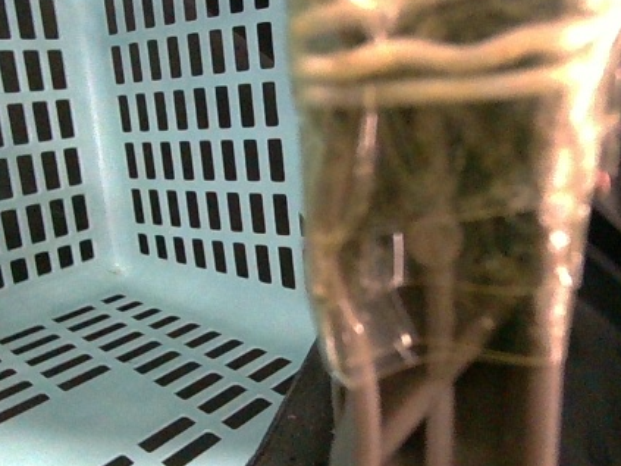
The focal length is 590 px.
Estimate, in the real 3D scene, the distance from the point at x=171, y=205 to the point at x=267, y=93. It's about 3.8 inches.
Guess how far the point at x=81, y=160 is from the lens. The camera is 13.5 inches from the point at x=81, y=160.
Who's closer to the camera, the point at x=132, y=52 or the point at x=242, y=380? The point at x=242, y=380 is closer to the camera.
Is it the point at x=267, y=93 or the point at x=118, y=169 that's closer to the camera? the point at x=267, y=93
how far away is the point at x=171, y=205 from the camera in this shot Somewhere near 13.3 inches.
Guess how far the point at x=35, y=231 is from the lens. That's 13.0 inches.
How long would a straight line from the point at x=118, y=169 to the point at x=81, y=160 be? Looks like 0.8 inches.
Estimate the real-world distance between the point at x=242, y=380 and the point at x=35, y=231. That's roughly 6.0 inches.
